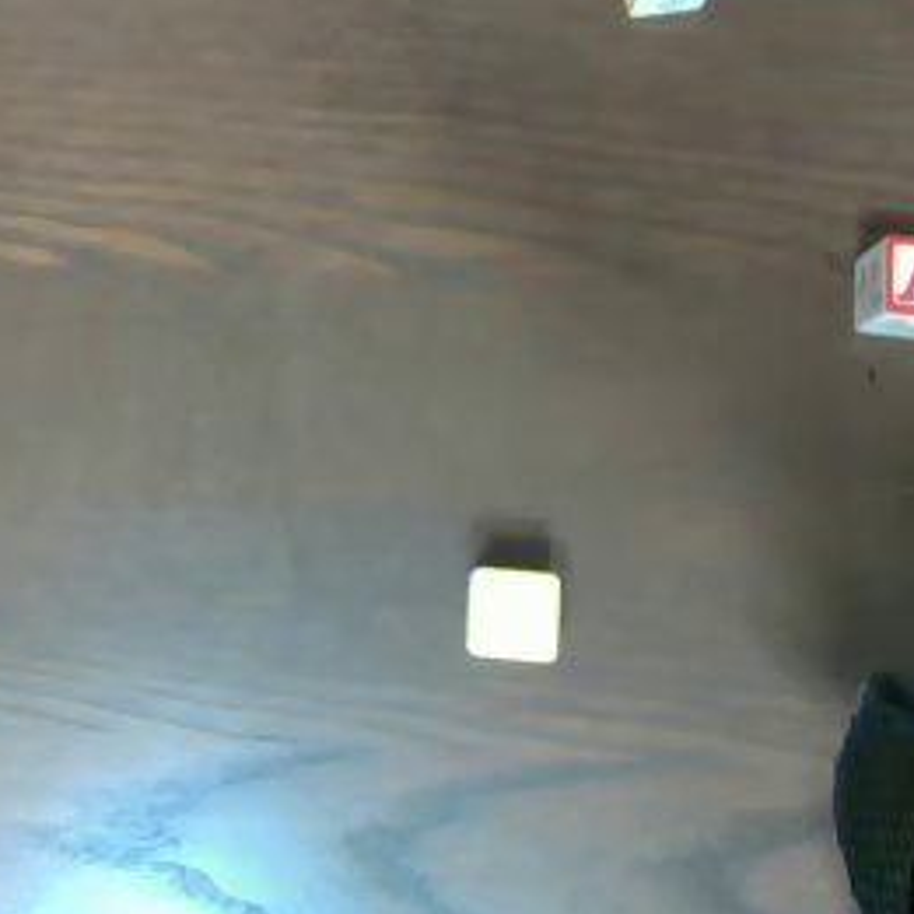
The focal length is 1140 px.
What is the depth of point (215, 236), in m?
0.467
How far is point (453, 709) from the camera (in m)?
0.416
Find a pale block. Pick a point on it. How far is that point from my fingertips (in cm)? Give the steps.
Where the fingertips would meet: pixel (294, 726), depth ≈ 9.5 cm
Pale block: pixel (513, 597), depth ≈ 39.3 cm
Forward = object depth - fingertip depth = 39.3 - 9.5 = 29.8 cm
Right of the fingertips ≈ 7.2 cm
Down from the fingertips ≈ 6.1 cm
Distance = √(forward² + right² + down²) = √(29.8² + 7.2² + 6.1²) = 31.3 cm
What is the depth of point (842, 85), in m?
0.458
